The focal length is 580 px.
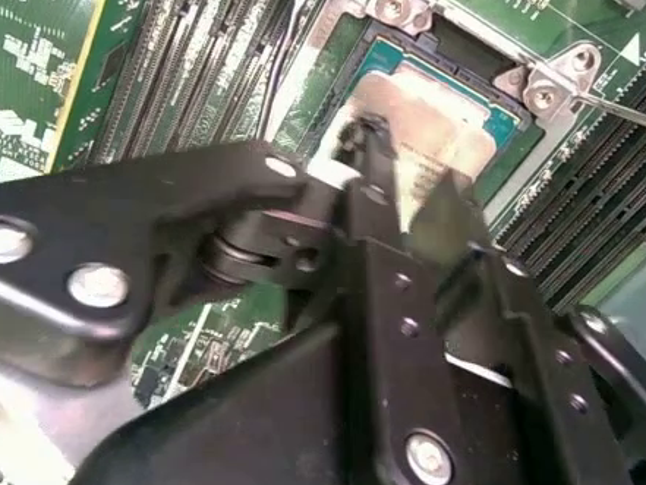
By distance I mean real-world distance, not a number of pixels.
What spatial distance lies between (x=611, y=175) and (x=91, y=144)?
148 millimetres

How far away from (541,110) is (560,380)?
0.287 ft

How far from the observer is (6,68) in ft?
0.537

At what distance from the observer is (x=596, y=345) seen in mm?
112

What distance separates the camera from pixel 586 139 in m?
0.161

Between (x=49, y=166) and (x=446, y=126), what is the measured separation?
0.100 meters

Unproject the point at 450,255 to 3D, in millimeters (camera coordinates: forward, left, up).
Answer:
(131, -29, -3)

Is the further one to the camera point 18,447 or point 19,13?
point 19,13

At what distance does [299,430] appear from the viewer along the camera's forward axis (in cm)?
6.9

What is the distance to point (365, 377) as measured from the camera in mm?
73

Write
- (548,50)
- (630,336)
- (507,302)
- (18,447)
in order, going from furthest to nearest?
1. (630,336)
2. (548,50)
3. (507,302)
4. (18,447)

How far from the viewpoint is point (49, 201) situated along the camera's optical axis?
0.253 feet

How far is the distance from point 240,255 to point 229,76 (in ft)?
0.227

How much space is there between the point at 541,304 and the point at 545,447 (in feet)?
0.133

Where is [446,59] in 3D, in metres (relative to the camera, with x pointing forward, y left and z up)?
(0.149, -0.032, 0.048)

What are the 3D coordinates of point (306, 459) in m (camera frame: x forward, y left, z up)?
(0.066, 0.002, -0.024)

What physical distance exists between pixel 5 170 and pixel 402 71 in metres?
0.125

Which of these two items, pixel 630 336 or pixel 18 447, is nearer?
pixel 18 447

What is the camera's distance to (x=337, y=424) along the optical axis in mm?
72

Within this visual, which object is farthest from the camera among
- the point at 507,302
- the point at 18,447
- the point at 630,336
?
the point at 630,336

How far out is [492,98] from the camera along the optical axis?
15.1cm

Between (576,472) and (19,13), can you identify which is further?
(19,13)

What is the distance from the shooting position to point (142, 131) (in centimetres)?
16.8
